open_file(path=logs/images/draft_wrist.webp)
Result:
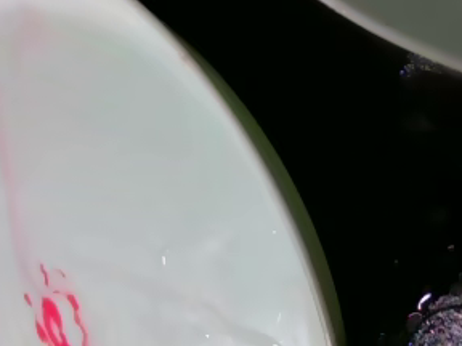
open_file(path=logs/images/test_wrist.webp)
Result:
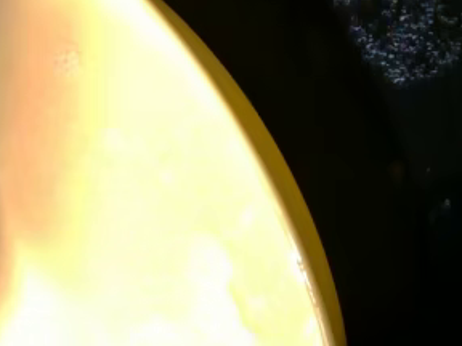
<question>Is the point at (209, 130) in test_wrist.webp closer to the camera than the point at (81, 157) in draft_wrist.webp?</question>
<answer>yes</answer>
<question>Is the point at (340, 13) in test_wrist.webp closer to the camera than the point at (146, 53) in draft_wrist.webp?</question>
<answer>yes</answer>
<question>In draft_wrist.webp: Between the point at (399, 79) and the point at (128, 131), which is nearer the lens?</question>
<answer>point at (399, 79)</answer>
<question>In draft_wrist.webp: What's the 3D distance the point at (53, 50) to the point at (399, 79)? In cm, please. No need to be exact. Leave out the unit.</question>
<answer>7</answer>
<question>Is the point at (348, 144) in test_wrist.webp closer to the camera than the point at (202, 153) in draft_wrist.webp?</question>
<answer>yes</answer>
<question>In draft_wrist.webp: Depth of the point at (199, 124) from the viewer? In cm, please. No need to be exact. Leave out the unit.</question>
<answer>10</answer>
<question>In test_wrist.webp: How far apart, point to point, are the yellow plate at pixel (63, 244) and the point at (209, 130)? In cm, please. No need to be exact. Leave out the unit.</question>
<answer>5</answer>
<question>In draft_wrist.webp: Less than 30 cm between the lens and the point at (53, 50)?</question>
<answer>yes</answer>
